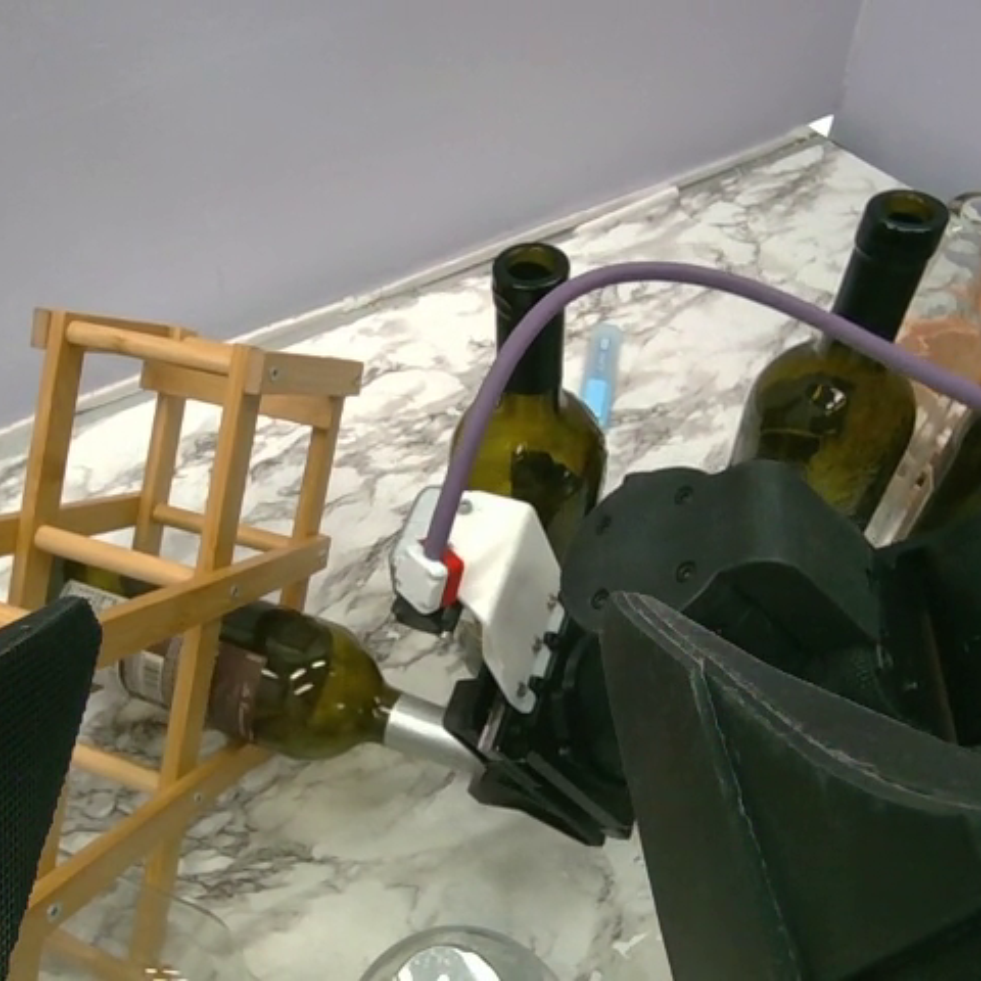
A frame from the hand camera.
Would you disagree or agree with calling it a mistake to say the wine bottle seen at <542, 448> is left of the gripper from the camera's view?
agree
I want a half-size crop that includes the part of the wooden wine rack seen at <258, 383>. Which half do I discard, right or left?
right
